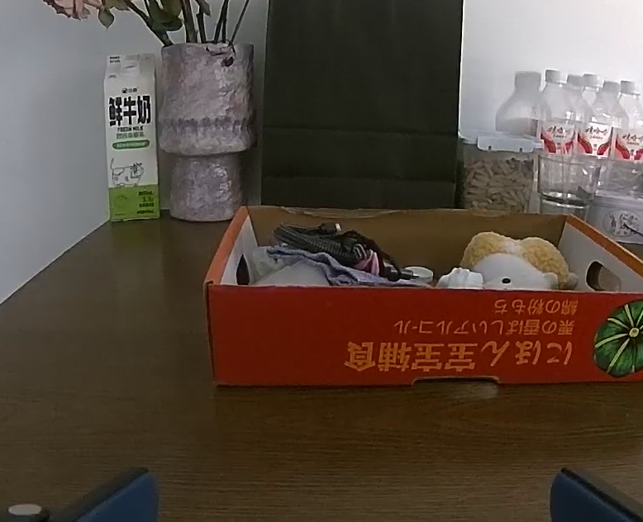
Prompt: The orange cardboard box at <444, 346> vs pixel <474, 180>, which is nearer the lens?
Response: The orange cardboard box at <444, 346>.

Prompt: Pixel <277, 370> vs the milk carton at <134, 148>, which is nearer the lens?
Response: Pixel <277, 370>.

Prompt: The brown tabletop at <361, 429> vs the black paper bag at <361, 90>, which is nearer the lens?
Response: The brown tabletop.

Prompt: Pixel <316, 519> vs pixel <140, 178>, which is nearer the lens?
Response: Pixel <316, 519>.

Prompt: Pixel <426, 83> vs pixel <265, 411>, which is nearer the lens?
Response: Pixel <265, 411>.

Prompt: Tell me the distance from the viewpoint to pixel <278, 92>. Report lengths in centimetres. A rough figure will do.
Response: Approximately 79 cm.

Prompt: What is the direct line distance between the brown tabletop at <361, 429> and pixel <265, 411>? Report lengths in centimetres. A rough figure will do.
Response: Approximately 6 cm.

